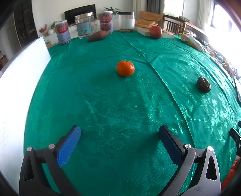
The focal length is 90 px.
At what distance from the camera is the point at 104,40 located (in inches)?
12.00

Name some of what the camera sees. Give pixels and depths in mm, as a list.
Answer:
- green desk (120, 105): 135 mm

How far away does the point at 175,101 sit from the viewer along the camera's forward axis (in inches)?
5.39

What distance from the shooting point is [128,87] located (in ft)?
0.51

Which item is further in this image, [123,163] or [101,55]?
[101,55]

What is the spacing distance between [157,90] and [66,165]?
18.2 cm

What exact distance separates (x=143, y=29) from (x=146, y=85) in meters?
0.39

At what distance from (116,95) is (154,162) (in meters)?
0.11

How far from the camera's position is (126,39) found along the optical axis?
0.998 ft

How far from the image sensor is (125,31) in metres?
0.38

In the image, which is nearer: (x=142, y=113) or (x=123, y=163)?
(x=123, y=163)

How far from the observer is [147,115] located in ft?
0.41

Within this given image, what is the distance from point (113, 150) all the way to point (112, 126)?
3.1 centimetres

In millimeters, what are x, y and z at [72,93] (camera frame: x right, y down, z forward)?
(-84, -12, 150)

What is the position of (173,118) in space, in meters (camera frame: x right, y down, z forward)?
(0.080, 0.028, 0.120)

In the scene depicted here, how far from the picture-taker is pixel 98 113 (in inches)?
5.01

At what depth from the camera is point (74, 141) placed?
3.57 inches
